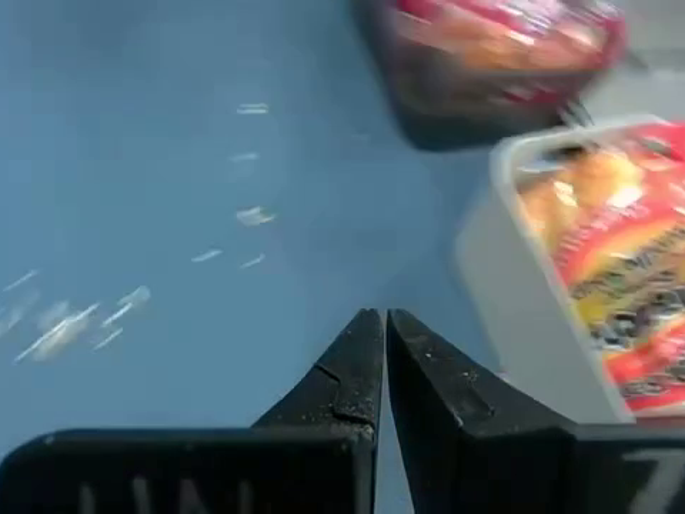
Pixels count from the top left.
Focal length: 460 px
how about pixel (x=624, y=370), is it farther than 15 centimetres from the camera Yes
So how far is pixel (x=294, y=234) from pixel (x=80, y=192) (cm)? 11.6
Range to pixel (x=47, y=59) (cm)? 27.9
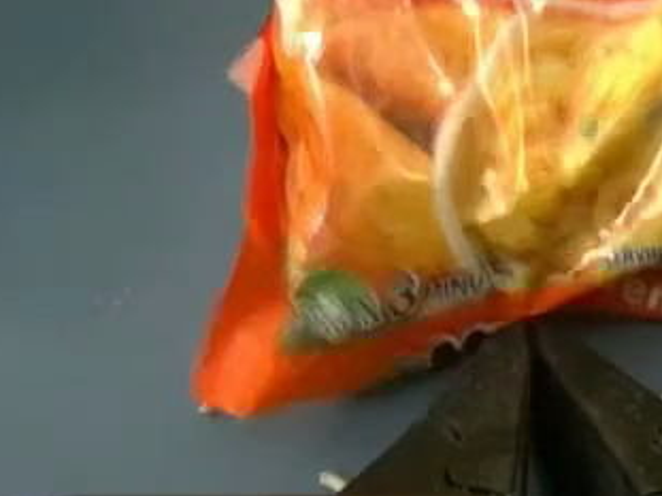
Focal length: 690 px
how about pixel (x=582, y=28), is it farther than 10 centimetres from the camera No
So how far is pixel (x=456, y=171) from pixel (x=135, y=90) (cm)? 9.4
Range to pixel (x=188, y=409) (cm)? 11.8
